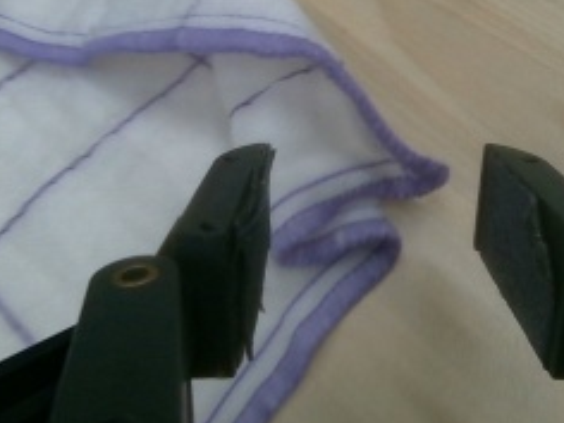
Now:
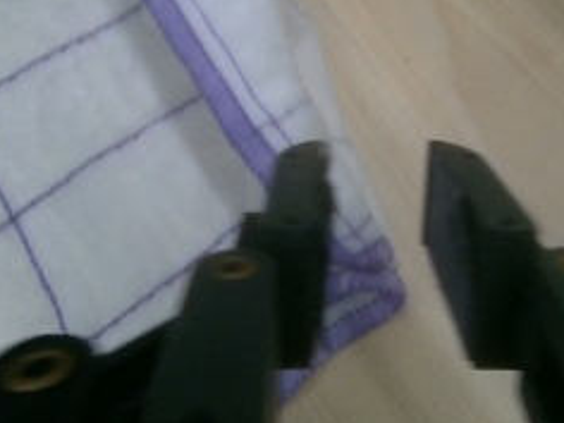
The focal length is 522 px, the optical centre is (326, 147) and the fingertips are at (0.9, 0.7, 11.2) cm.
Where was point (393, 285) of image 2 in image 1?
[387, 232]
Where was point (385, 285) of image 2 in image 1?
[381, 233]
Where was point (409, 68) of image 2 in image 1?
[350, 36]
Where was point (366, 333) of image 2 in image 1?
[368, 291]
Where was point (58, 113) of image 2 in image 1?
out of view
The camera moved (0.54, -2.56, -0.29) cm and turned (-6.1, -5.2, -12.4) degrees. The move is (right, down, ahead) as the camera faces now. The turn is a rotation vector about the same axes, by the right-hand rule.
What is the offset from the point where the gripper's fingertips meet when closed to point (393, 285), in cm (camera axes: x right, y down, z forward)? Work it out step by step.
In image 1: (387, 232)
Lens distortion: small
Corrected for the turn = (387, 232) rotated by (6.1, 5.2, 12.4) degrees = (420, 193)
Parallax in y = 193 − 285 = -92 px
Pixels from centre = 193 − 147 = 46 px
Depth = (focal length × move down − pixels from centre × move ahead) / parallax = (522 × (-2.56) − 46 × (-0.29)) / (-92) = (-1336.32 − (-13.34)) / (-92) = -1322.98 / (-92) = 14.4 cm
Right of the camera = (x − centre x) × depth / focal length = (393 − 326) × 14.4 / 522 = 1.8 cm
Down from the camera = (y − centre y) × depth / focal length = (285 − 147) × 14.4 / 522 = 3.8 cm
Offset = (right, down, depth) − fingertips = (1.8, 3.8, 14.4) − (0.9, 0.7, 11.2) = (0.9, 3.1, 3.2) cm
Between the fingers? no
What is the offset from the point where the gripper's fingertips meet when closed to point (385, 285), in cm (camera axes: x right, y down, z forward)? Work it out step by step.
In image 1: (381, 233)
Lens distortion: small
Corrected for the turn = (381, 233) rotated by (6.1, 5.2, 12.4) degrees = (414, 193)
Parallax in y = 193 − 285 = -92 px
Pixels from centre = 193 − 147 = 46 px
Depth = (focal length × move down − pixels from centre × move ahead) / parallax = (522 × (-2.56) − 46 × (-0.29)) / (-92) = (-1336.32 − (-13.34)) / (-92) = -1322.98 / (-92) = 14.4 cm
Right of the camera = (x − centre x) × depth / focal length = (385 − 326) × 14.4 / 522 = 1.6 cm
Down from the camera = (y − centre y) × depth / focal length = (285 − 147) × 14.4 / 522 = 3.8 cm
Offset = (right, down, depth) − fingertips = (1.6, 3.8, 14.4) − (0.9, 0.7, 11.2) = (0.7, 3.1, 3.2) cm
Between the fingers? no
